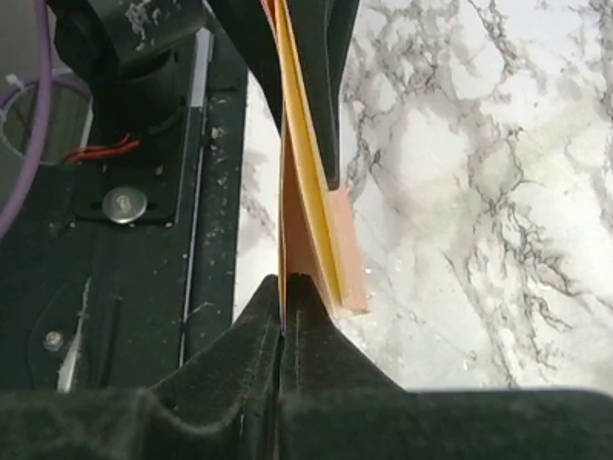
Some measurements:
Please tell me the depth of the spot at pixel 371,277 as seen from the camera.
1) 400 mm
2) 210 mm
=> 1
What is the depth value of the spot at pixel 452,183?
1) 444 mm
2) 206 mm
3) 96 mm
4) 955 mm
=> 1
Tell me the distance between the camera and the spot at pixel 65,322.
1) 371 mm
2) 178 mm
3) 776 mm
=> 1
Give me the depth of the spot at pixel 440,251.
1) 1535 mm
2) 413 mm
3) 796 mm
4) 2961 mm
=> 2
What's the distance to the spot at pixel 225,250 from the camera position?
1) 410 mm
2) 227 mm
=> 1
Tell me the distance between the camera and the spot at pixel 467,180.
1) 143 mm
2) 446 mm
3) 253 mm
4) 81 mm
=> 2
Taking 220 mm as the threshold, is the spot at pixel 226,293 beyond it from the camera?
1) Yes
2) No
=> 1
